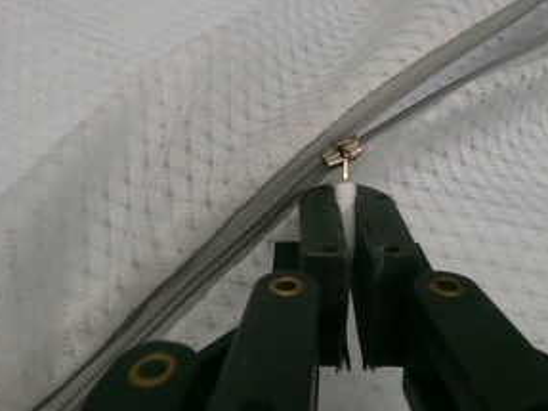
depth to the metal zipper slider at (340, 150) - 0.110 m.
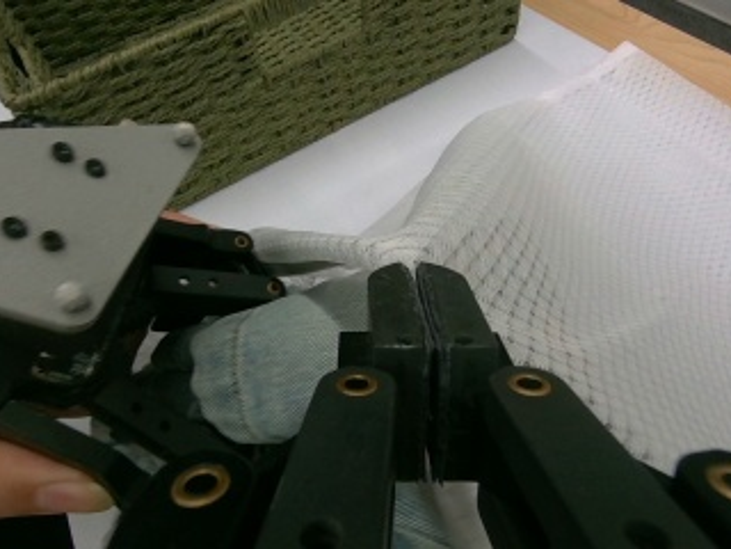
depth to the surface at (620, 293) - 0.291 m.
